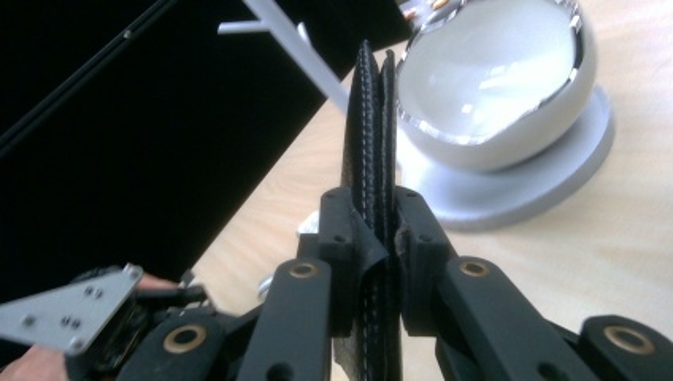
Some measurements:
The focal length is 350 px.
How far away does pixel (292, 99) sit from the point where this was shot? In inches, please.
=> 54.1 in
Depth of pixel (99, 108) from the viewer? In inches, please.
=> 41.2 in
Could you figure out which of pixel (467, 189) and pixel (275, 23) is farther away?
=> pixel (275, 23)
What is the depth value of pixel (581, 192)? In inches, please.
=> 9.0 in
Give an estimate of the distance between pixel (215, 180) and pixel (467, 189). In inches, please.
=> 44.0 in
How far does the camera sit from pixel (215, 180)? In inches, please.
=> 49.2 in
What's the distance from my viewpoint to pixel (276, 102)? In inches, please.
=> 52.8 in
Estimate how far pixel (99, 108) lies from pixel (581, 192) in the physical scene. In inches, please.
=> 48.5 in
